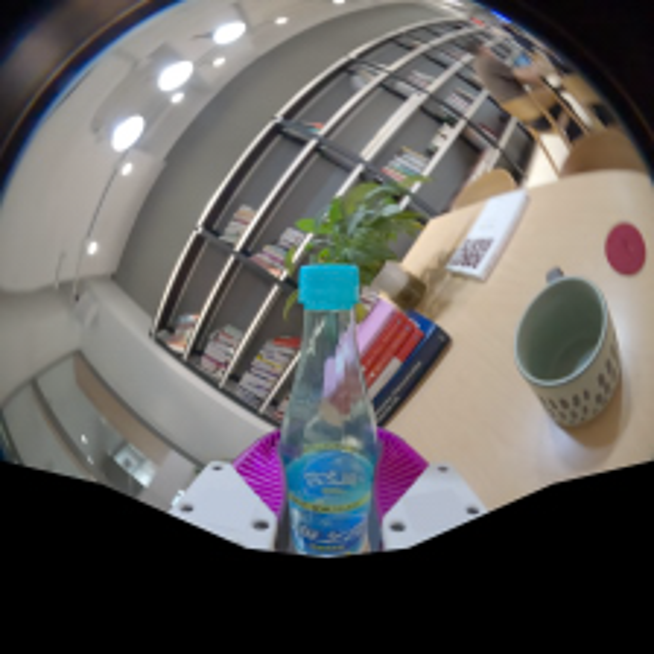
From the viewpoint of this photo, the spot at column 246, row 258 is 1.76 m away.
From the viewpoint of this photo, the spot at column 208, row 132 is 1.74 m away.
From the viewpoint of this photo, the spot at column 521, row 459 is 0.16 m away.
